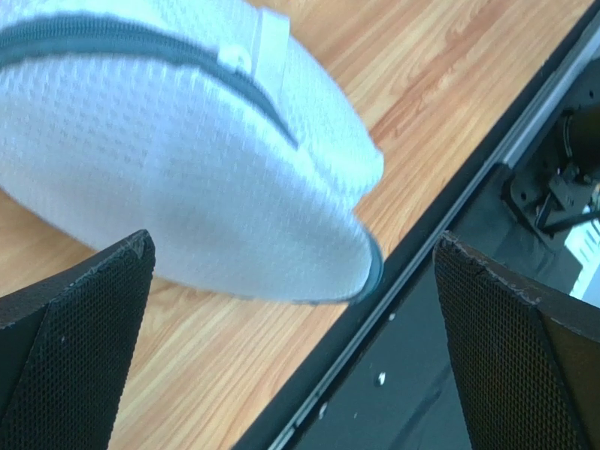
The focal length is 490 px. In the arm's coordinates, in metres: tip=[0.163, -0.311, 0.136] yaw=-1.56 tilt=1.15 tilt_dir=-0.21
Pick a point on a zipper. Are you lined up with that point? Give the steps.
Zipper: at (72, 33)
Spot straight below the gripper: (190, 265)
Error right in the image ≈ -0.067 m
Error up in the image ≈ 0.055 m
Image right, in the arm's axes = (cos(yaw), sin(yaw)) = (cos(-1.56), sin(-1.56)) = (0.011, -1.000)
Image up, in the arm's axes = (-sin(yaw), cos(yaw)) = (1.000, 0.011)
Move = error right × image right + error up × image up = -0.067 × (0.011, -1.000) + 0.055 × (1.000, 0.011) = (0.054, 0.068) m
New position = tip + move = (0.163, -0.311) + (0.054, 0.068) = (0.217, -0.243) m
Distance to move = √(0.054² + 0.068²) = 0.087 m
Lined up (within 0.02 m)? 0.087 ≥ 0.02, so no
